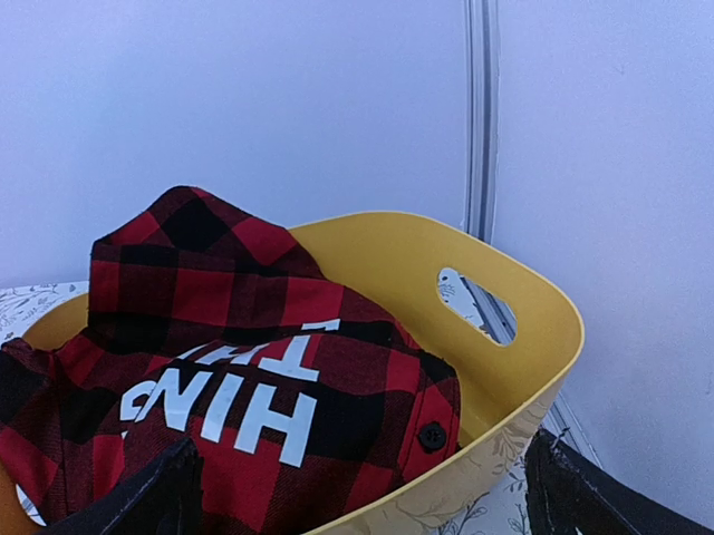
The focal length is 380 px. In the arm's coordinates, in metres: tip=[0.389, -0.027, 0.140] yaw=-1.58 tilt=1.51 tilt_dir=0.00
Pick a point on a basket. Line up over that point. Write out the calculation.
Basket: pixel (502, 323)
Where the gripper would land: (369, 507)
Error right in the picture ≈ 0.129 m
Error up in the picture ≈ 0.220 m
Picture right, in the arm's axes = (cos(yaw), sin(yaw)) = (cos(-1.58), sin(-1.58)) = (-0.009, -1.000)
Picture up, in the arm's axes = (-sin(yaw), cos(yaw)) = (1.000, -0.009)
Move = error right * picture right + error up * picture up = 0.129 * (-0.009, -1.000) + 0.220 * (1.000, -0.009) = (0.219, -0.131) m
Target = tip + move = (0.389, -0.027) + (0.219, -0.131) = (0.608, -0.158) m
Distance to move = sqrt(0.219^2 + (-0.131)^2) = 0.255 m
Already lined up (within 0.02 m)? 0.255 >= 0.02, so no
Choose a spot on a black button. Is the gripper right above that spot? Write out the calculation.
Black button: pixel (432, 436)
Where the gripper would land: (369, 507)
Error right in the picture ≈ 0.028 m
Error up in the picture ≈ 0.045 m
Picture right, in the arm's axes = (cos(yaw), sin(yaw)) = (cos(-1.58), sin(-1.58)) = (-0.009, -1.000)
Picture up, in the arm's axes = (-sin(yaw), cos(yaw)) = (1.000, -0.009)
Move = error right * picture right + error up * picture up = 0.028 * (-0.009, -1.000) + 0.045 * (1.000, -0.009) = (0.045, -0.028) m
Target = tip + move = (0.389, -0.027) + (0.045, -0.028) = (0.434, -0.055) m
Distance to move = sqrt(0.045^2 + (-0.028)^2) = 0.053 m
Lined up (within 0.02 m)? 0.053 >= 0.02, so no
